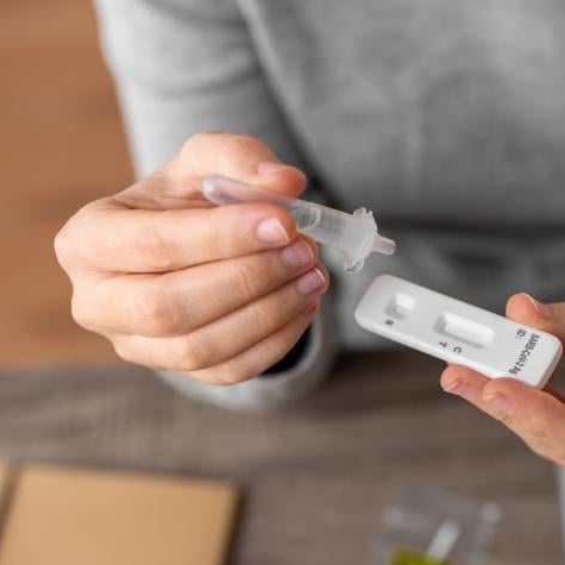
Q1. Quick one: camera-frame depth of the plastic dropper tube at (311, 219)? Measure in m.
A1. ~0.478 m

